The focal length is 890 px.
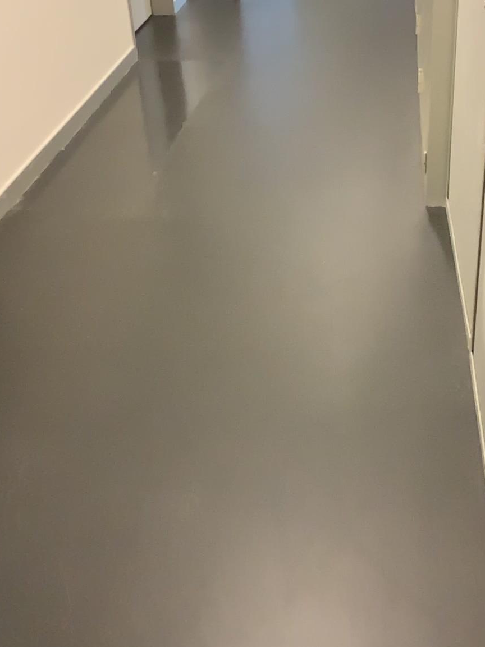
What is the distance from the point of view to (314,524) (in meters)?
2.00

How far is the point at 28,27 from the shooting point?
3657 mm

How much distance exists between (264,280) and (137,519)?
110cm

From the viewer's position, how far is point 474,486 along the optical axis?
6.70ft

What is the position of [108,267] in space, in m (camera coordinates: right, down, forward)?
(-0.46, -0.19, 3.07)

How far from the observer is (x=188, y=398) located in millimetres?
2416

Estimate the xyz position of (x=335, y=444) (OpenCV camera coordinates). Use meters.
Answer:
(0.23, 0.30, 2.21)

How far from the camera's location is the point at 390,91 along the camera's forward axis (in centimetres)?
450

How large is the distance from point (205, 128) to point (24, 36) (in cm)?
91

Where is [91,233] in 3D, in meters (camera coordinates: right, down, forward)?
(-0.55, -0.33, 3.31)

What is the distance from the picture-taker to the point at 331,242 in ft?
10.2

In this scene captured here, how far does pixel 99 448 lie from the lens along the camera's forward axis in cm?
226

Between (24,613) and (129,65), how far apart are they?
12.2ft

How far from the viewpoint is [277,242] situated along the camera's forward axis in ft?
10.3

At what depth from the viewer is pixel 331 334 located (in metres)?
2.62

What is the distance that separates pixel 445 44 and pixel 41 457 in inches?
71.9
